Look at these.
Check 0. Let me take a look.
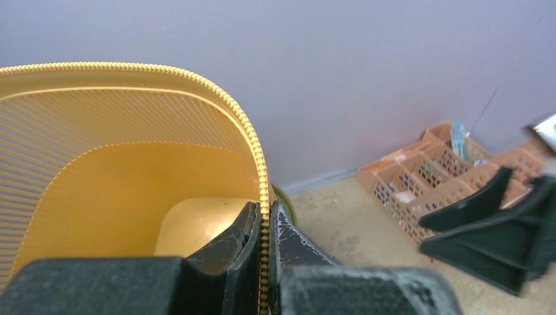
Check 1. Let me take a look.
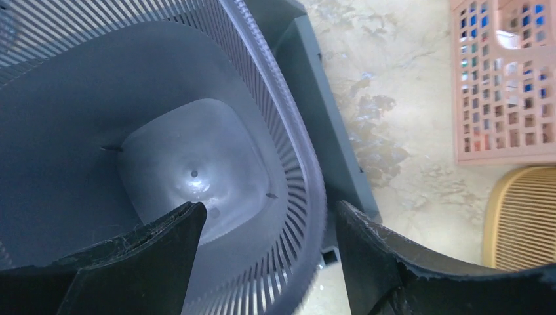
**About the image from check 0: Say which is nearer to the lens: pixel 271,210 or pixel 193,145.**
pixel 271,210

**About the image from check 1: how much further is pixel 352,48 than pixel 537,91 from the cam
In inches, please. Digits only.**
5.4

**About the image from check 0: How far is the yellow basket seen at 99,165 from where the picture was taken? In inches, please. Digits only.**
8.2

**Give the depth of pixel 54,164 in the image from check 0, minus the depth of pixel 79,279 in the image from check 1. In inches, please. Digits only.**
5.5

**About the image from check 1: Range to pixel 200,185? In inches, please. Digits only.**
16.8

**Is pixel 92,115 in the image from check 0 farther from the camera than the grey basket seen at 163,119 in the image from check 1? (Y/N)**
N

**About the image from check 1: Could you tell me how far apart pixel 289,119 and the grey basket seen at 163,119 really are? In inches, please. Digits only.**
13.6

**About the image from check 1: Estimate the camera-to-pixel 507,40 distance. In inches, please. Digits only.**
16.9

